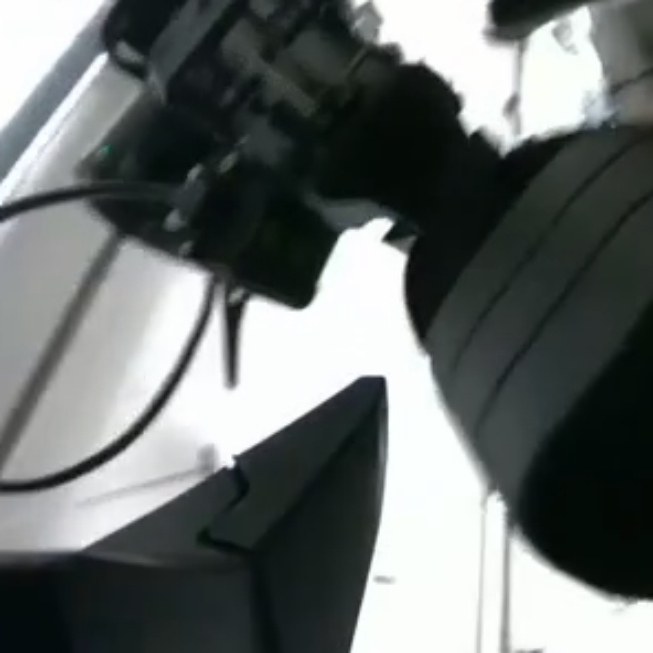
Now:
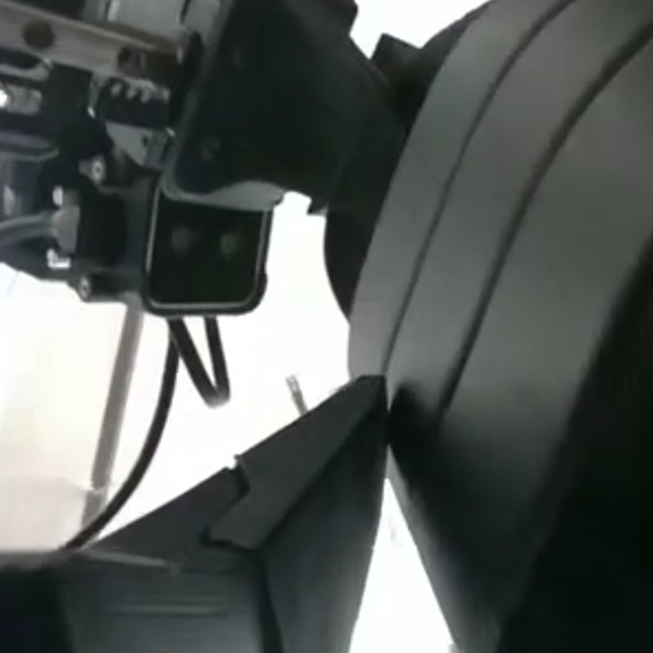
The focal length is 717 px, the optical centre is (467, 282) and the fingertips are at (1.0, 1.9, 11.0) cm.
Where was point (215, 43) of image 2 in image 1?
[376, 99]
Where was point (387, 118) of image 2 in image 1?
[490, 185]
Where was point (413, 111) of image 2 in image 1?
[516, 190]
